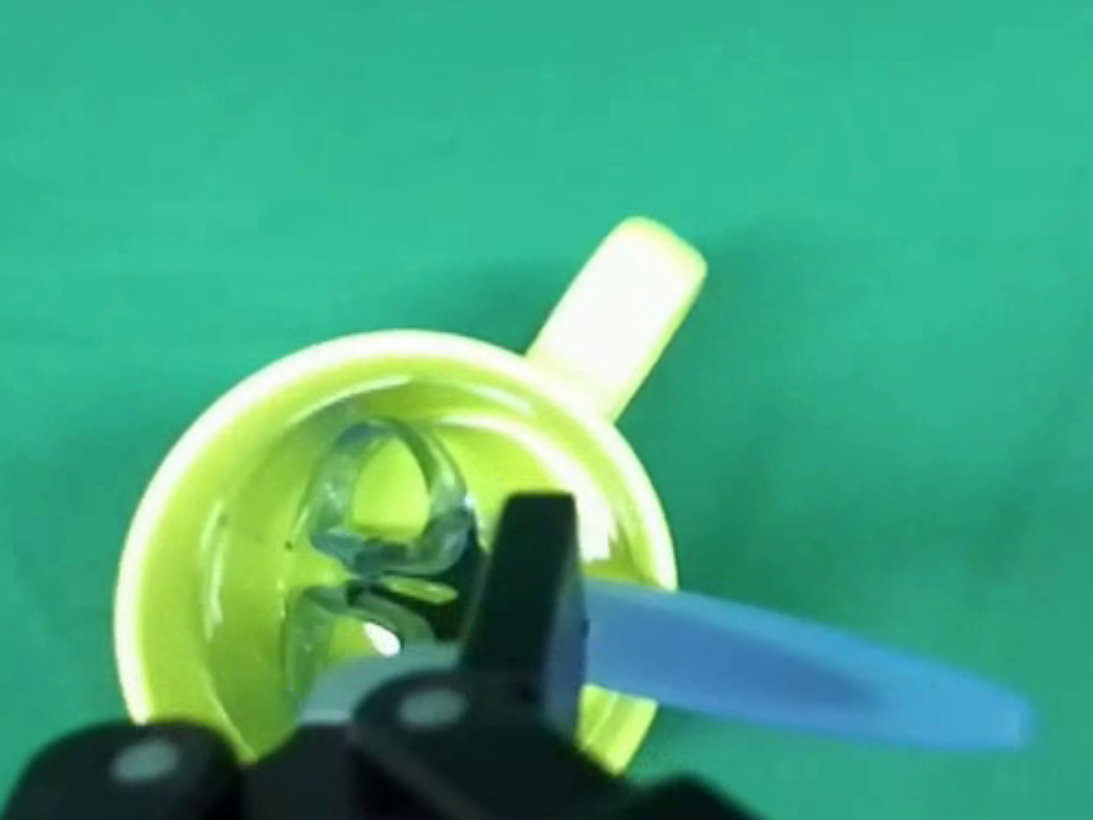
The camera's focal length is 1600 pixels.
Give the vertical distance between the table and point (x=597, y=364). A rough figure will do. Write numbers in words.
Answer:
Eight centimetres.
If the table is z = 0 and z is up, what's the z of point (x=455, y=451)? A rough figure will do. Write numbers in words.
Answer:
Four centimetres.
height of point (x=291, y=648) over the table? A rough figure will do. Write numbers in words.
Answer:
Four centimetres.
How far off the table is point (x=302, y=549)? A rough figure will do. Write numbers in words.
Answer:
Three centimetres.
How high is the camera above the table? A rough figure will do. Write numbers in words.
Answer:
Thirty-five centimetres.
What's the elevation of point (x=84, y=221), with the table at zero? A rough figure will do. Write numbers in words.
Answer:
Zero centimetres.
